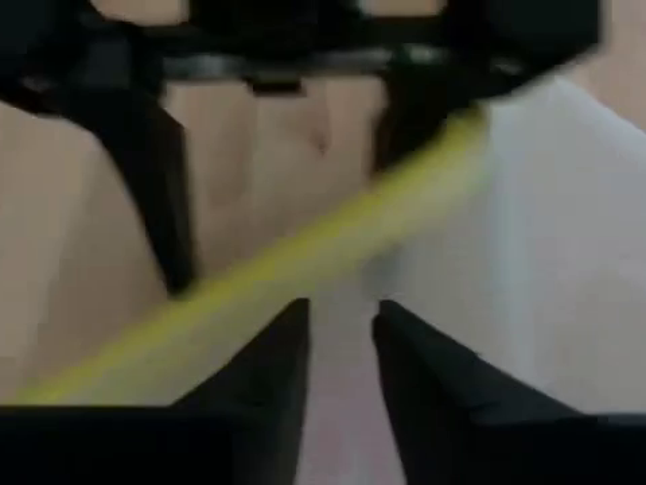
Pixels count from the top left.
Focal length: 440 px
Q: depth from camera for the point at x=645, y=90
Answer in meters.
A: 0.294 meters.
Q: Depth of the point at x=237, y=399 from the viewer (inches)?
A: 2.4 inches.
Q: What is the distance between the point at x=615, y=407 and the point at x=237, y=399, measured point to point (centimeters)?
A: 18.4 centimeters.
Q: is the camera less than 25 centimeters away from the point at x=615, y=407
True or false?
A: True.
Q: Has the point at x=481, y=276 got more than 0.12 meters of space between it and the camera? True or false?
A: True.
